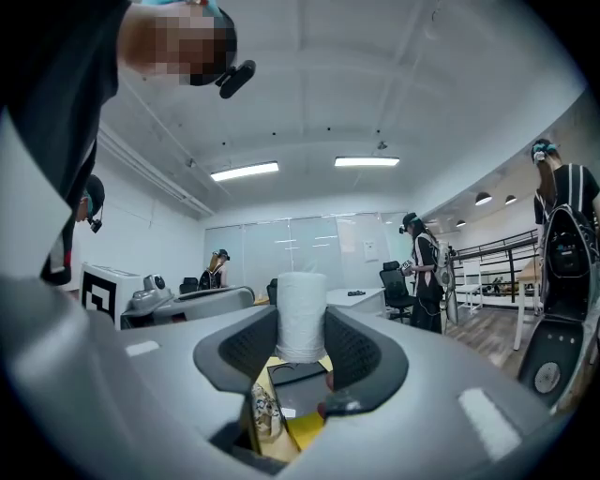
Prompt: The spot at pixel column 260, row 139 is how far from the camera?
Response: Somewhere near 7.6 feet.

Prompt: How far from the camera would you say the spot at pixel column 220, row 202 is?
Response: About 10.7 feet.

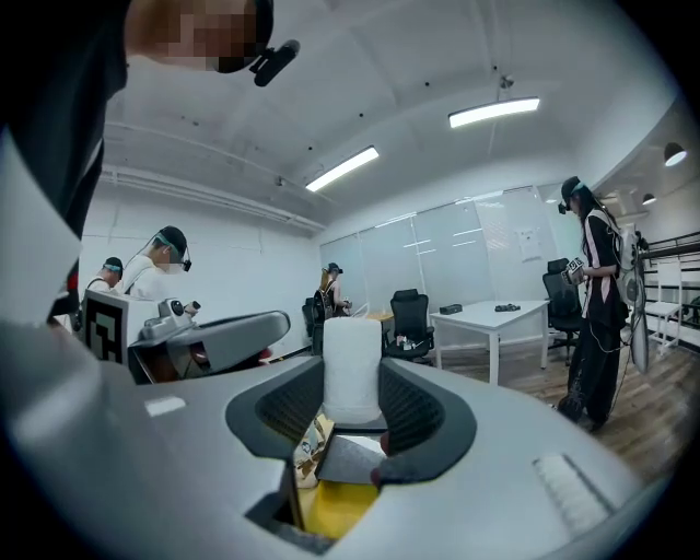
Prompt: The spot at pixel column 381, row 307 is how far from the camera?
Response: Somewhere near 9.4 feet.

Prompt: How far from the camera would you say the spot at pixel column 322, row 203 is?
Response: About 11.9 feet.

